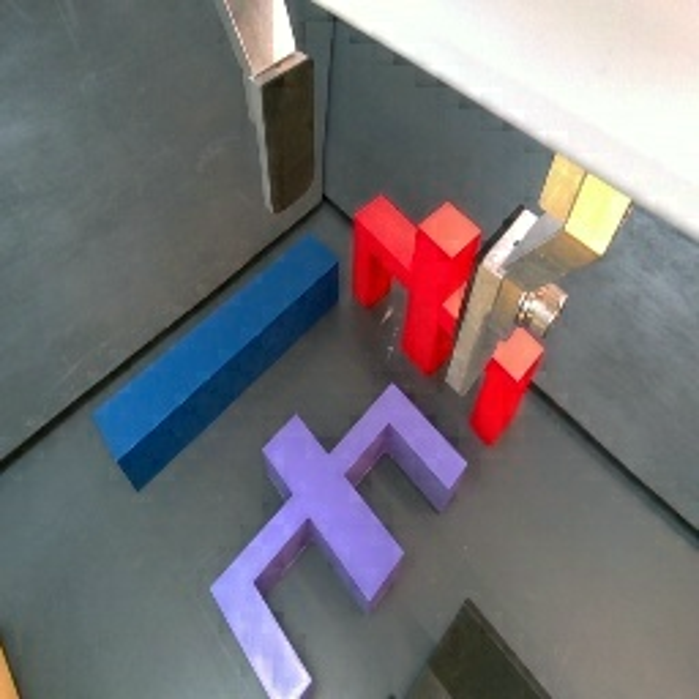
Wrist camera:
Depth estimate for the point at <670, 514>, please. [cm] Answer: 29.4 cm.
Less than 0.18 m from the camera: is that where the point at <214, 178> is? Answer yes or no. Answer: No
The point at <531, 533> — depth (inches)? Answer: Somewhere near 11.4 in.
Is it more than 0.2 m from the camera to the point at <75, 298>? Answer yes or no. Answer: Yes
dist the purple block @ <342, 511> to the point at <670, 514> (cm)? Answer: Somewhere around 23.0 cm.
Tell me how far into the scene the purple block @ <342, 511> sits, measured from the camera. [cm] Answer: Roughly 26.3 cm.
